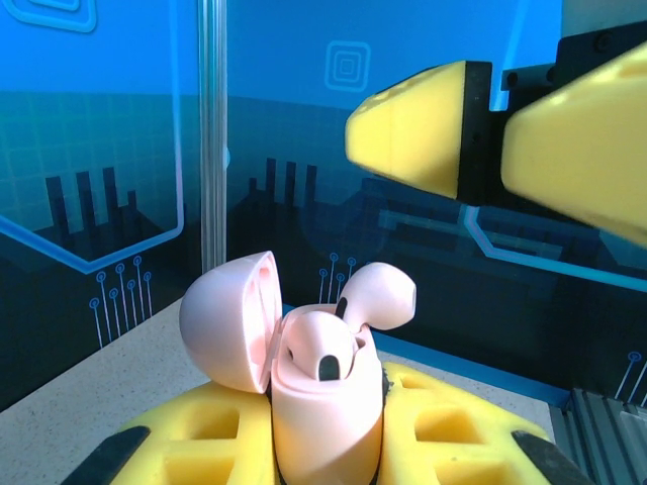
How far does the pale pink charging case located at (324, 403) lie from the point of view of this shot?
Its depth is about 6.1 centimetres.

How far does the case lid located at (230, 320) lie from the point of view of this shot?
Its depth is about 6.3 centimetres.

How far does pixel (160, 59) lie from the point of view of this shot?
Its depth is about 63.6 centimetres.

